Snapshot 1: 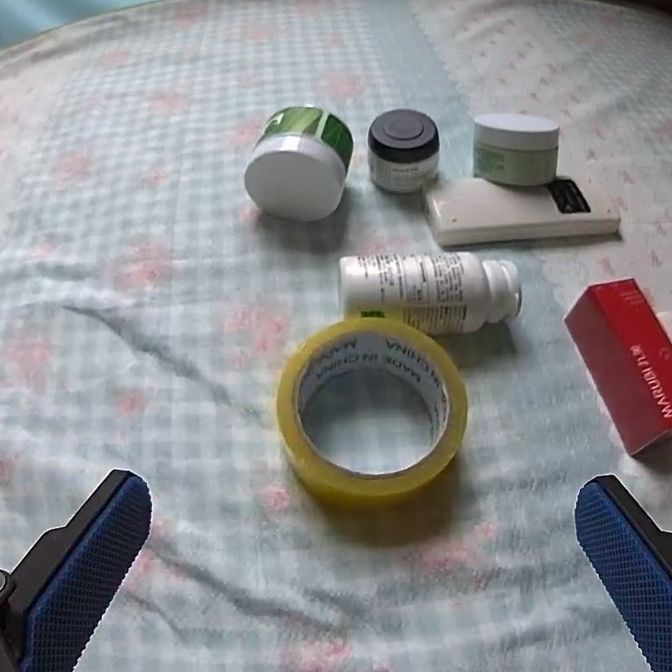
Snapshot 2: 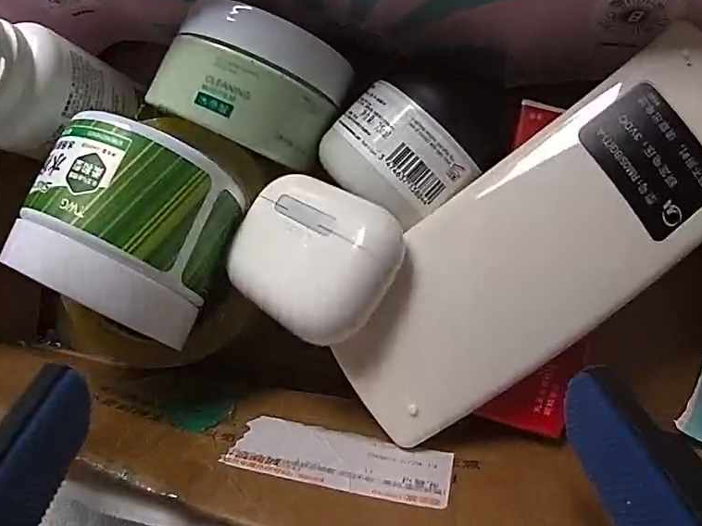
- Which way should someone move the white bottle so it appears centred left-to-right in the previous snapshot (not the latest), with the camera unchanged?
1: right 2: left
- 2
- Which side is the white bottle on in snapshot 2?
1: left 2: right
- 1
